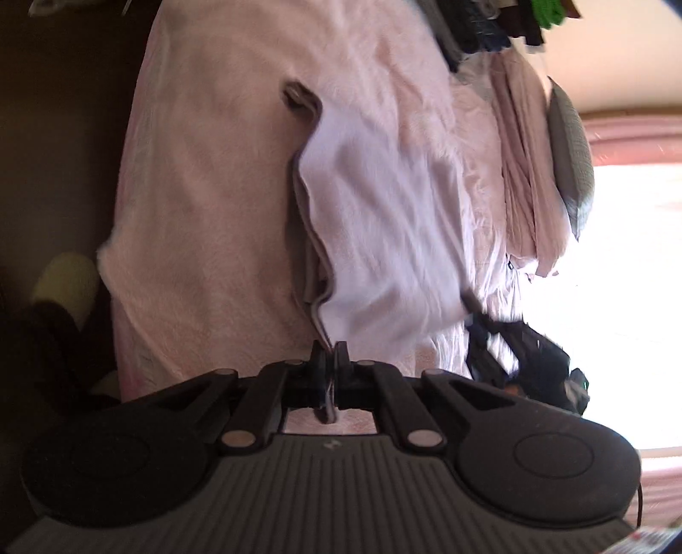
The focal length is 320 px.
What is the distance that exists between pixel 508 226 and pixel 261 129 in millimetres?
742

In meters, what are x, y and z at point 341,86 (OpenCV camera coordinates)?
(0.006, -0.143, 0.213)

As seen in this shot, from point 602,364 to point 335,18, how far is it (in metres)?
2.726

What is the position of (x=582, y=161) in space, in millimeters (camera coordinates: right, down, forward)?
(688, -316, 650)

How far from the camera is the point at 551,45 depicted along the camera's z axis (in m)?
0.913

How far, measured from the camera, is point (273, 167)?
0.584 ft

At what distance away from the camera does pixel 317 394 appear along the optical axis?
0.321ft

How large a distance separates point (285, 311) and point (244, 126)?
4.47 inches

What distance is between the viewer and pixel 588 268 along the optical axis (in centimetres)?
143.5

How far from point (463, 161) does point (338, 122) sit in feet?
1.332

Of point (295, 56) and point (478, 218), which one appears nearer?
point (295, 56)

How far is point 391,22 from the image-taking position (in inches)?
12.53

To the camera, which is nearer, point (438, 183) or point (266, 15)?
point (266, 15)

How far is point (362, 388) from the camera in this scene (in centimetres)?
9.9

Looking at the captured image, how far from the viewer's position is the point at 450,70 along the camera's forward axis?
526 mm

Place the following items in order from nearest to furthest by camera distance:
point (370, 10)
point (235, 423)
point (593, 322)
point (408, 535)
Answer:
point (408, 535) → point (235, 423) → point (370, 10) → point (593, 322)

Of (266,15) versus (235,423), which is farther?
(266,15)

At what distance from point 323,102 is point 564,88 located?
1904 millimetres

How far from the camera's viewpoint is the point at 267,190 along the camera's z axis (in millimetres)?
176

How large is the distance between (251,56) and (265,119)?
5.7 centimetres

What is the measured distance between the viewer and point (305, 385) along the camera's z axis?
98mm

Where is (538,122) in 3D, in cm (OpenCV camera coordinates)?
(59.3, -44.5, 71.5)

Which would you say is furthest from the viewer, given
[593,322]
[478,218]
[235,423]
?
[593,322]
